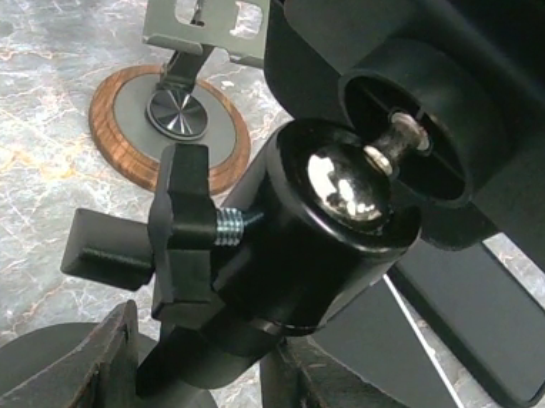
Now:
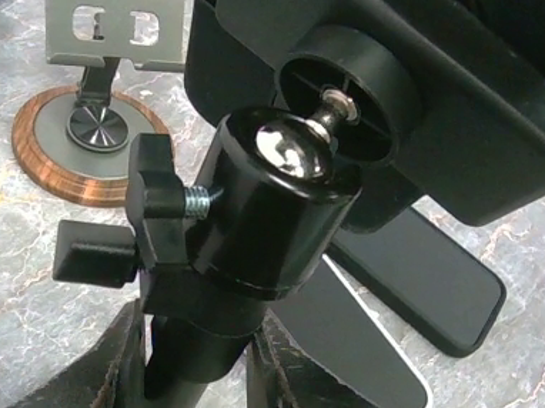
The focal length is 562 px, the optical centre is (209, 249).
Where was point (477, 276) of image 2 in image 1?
[542, 327]
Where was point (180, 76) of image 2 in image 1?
[261, 72]
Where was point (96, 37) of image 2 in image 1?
[196, 22]
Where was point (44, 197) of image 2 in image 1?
[114, 178]
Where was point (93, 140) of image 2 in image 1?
[171, 126]
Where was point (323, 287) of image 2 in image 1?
[384, 315]
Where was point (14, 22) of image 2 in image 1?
out of view
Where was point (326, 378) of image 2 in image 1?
on the gripper
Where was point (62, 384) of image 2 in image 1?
on the gripper
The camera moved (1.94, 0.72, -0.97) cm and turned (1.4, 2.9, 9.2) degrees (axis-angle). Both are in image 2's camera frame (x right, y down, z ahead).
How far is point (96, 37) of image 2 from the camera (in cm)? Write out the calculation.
In image 1: (196, 22)
Lens distortion: small
With the camera's turn undone = (196, 22) rotated by (-1.4, -2.9, -9.2) degrees = (133, 44)
Parallax in x = 133 - 96 = 37 px
Pixels from centre = 133 - 209 = -76 px
Depth = (focal length * move right - pixels from centre * move ahead) / parallax = (562 * 1.94 - (-76) * (-0.97)) / 37 = (1090.28 - 73.72) / 37 = 1016.56 / 37 = 27.5 cm
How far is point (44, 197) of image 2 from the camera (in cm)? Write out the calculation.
In image 1: (114, 178)
Lens distortion: small
With the camera's turn undone = (114, 178) rotated by (-1.4, -2.9, -9.2) degrees = (76, 210)
Parallax in x = 76 - 44 = 32 px
Pixels from centre = 76 - 209 = -133 px
Depth = (focal length * move right - pixels from centre * move ahead) / parallax = (562 * 1.94 - (-133) * (-0.97)) / 32 = (1090.28 - 129.01) / 32 = 961.27 / 32 = 30.0 cm
